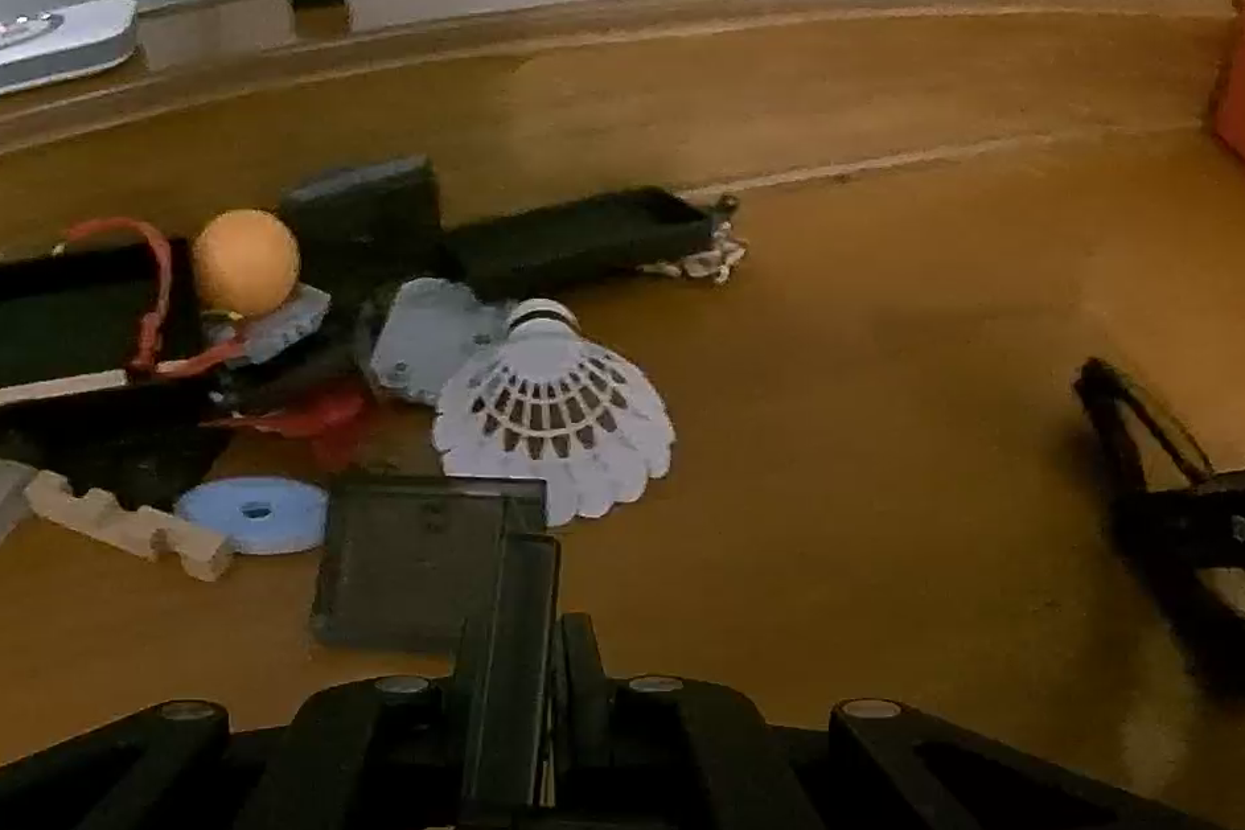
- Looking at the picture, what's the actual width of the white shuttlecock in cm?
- 6.3 cm
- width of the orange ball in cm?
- 3.8 cm
